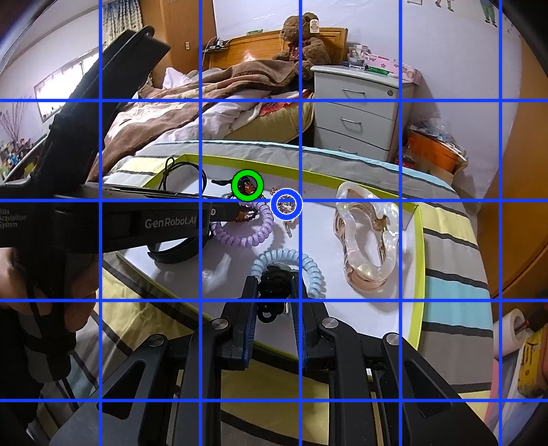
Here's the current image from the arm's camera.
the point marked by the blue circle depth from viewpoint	0.21 m
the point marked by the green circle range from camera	0.22 m
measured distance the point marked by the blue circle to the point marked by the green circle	0.05 m
